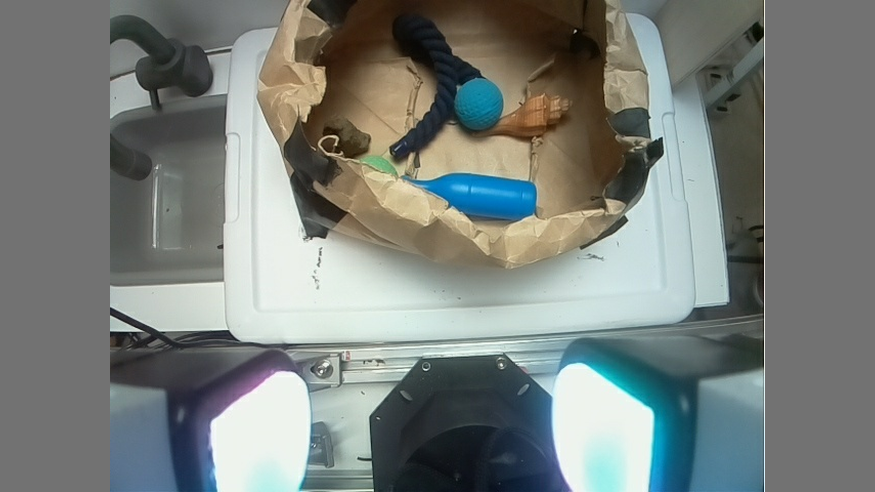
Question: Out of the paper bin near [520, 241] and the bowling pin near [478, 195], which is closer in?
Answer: The paper bin.

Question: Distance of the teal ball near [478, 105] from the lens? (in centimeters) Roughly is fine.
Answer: 28 cm.

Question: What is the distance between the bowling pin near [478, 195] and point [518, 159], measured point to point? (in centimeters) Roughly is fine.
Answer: 6 cm.

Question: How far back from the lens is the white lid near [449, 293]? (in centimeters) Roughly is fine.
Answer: 29 cm.

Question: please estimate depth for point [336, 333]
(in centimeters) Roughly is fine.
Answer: 29 cm.

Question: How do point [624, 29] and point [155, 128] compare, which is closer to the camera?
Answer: Point [624, 29].

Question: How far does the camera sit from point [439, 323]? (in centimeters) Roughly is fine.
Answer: 29 cm.

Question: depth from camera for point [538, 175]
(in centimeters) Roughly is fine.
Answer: 30 cm.

